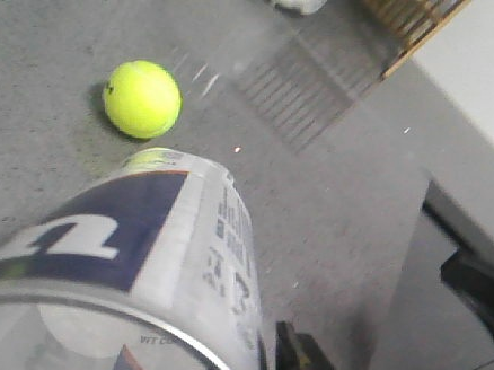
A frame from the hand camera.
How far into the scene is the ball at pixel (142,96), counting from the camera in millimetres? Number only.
458
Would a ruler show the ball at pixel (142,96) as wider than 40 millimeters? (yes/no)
Yes.
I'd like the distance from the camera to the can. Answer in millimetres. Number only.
104
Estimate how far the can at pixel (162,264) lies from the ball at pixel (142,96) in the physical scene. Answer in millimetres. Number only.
385
